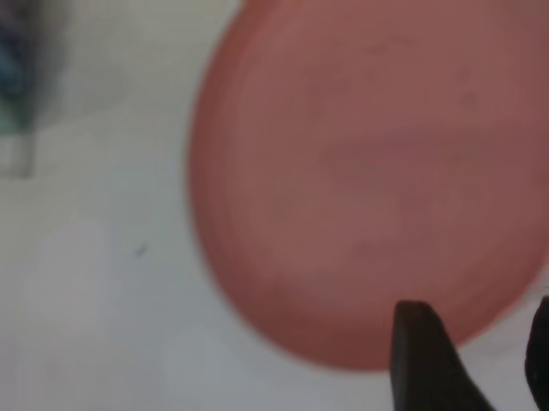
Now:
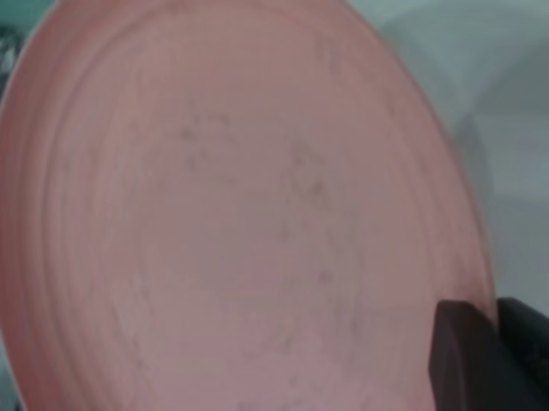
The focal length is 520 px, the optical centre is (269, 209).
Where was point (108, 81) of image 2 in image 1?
out of view
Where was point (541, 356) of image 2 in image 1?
on the gripper
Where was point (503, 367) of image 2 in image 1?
on the gripper
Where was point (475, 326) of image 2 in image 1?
on the gripper
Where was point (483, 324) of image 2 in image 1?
on the gripper
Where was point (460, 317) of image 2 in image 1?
on the gripper
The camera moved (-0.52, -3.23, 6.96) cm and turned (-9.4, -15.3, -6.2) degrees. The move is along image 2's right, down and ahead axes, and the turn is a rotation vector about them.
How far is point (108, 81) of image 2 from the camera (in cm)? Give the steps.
Match in image 1: out of view, so can't triangulate
Depth by eye ~ 21.9 cm
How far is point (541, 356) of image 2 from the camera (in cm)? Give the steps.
Match in image 1: it moves with the camera, so can't triangulate
Depth by eye ~ 10.6 cm
